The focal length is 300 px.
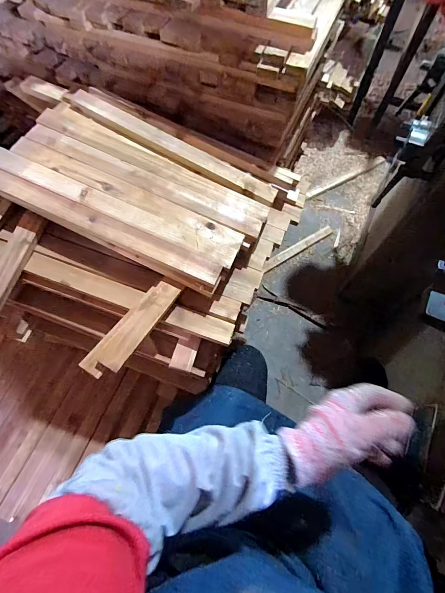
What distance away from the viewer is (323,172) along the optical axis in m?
1.552

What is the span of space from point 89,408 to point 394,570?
0.770m

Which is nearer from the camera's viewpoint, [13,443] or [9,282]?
[9,282]

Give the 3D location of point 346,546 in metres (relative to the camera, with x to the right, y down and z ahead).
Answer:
(0.196, 0.395, 0.476)

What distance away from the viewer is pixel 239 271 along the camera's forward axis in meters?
0.623

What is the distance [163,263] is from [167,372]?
0.284 m

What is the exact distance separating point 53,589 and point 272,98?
773 mm

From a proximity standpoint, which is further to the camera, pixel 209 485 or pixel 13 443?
pixel 13 443

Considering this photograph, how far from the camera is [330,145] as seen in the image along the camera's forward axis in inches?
66.02

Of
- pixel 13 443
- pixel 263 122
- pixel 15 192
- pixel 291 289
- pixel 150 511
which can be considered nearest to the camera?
pixel 150 511

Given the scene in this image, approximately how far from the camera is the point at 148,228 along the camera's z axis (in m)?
0.546

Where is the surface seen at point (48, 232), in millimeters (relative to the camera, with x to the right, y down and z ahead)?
(-336, -124, 582)

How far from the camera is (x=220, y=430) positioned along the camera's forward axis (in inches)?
14.08

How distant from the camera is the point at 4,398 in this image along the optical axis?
87.8 centimetres

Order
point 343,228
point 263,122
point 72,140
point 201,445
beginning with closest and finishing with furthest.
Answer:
point 201,445
point 72,140
point 263,122
point 343,228

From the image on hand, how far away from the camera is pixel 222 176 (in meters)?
0.630

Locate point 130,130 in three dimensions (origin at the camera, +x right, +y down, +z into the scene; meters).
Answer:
(-0.194, -0.349, 0.633)

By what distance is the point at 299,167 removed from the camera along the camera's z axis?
1570mm

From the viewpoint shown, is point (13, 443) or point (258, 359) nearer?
point (258, 359)

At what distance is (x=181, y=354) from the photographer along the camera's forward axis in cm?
56.6

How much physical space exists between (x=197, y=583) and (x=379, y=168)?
1.755 metres

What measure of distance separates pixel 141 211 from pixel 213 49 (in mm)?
344

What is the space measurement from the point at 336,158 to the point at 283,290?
820 millimetres
